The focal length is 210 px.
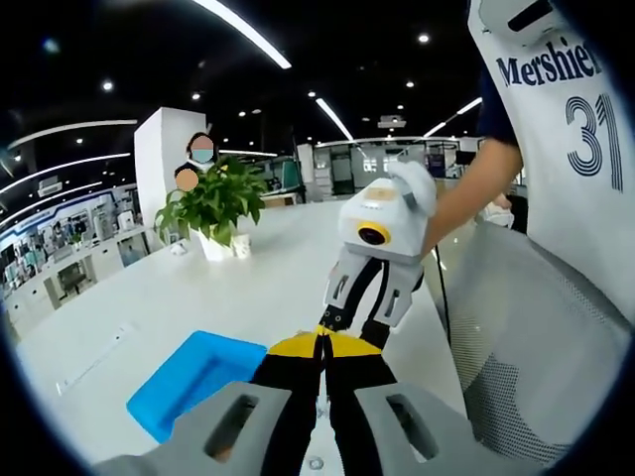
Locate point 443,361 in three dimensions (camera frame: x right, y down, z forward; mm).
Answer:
(156, 156, 202)

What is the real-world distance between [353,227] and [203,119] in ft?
14.003

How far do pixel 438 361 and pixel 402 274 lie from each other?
0.483ft

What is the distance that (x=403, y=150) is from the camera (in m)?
4.898

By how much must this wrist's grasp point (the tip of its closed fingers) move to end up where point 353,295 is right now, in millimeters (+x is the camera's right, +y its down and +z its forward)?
(28, -5, 81)

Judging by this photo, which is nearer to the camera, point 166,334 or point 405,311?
point 405,311

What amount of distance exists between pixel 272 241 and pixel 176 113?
3.387 meters

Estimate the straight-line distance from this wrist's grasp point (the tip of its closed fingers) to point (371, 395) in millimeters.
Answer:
66

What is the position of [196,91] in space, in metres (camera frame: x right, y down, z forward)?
(-2.028, -2.406, 2.312)

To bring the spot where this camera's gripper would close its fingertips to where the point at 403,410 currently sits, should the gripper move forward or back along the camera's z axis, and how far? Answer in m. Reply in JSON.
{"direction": "back", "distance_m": 0.070}

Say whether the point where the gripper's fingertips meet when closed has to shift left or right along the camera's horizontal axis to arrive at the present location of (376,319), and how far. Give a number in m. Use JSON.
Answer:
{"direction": "right", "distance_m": 0.045}

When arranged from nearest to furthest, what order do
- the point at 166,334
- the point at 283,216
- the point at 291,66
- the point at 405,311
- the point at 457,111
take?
the point at 405,311
the point at 166,334
the point at 283,216
the point at 291,66
the point at 457,111

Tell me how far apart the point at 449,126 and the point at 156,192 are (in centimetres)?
676.4

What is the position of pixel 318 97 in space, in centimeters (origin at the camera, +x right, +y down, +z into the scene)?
(-5.3, -282.6, 348.5)

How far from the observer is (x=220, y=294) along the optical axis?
439 mm

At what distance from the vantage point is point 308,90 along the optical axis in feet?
10.428

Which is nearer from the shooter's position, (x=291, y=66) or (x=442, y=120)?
(x=291, y=66)

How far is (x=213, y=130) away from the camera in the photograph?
374.3 cm

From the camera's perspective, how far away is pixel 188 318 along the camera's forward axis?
34.0cm

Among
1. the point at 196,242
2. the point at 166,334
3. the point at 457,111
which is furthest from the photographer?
the point at 457,111

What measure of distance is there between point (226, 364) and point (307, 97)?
4.382 m

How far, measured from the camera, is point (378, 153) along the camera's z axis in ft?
16.386

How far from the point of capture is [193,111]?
2742mm

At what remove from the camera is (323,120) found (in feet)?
15.025

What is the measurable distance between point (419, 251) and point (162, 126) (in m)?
3.641

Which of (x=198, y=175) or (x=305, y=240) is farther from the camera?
(x=305, y=240)

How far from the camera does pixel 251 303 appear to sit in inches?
15.60
